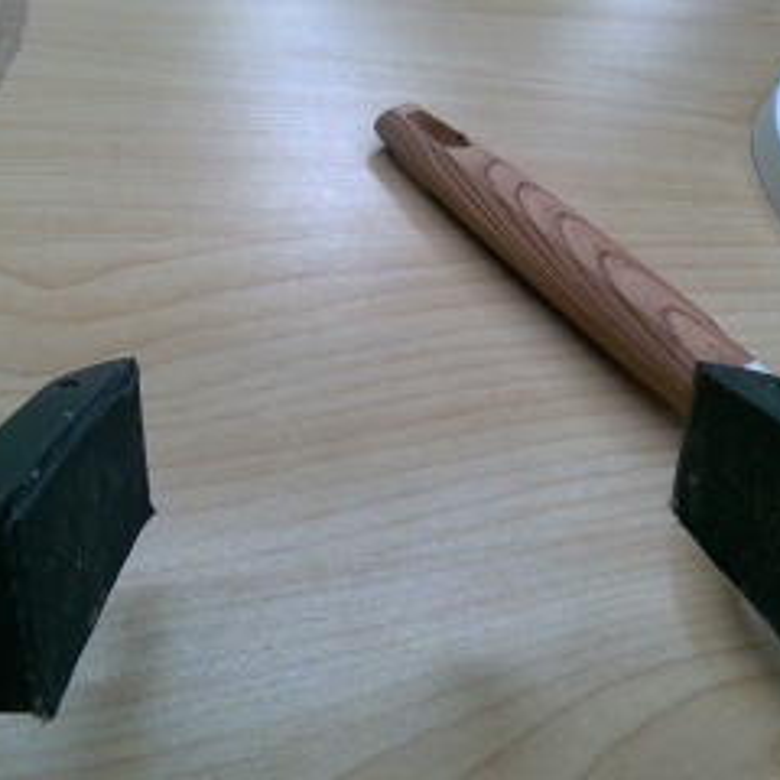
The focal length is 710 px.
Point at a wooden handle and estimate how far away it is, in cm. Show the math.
Pixel: (606, 290)
Edge pixels: (527, 282), (583, 218)
Apparent size = √((583 - 527)² + (282 - 218)²) = 85 px
Actual size ≈ 2.0 cm
Depth = focal length · actual size / apparent size = 710 · 2.0 / 85 = 16.7 cm
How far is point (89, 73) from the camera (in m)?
0.212
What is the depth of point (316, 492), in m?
0.138
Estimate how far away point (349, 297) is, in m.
0.171
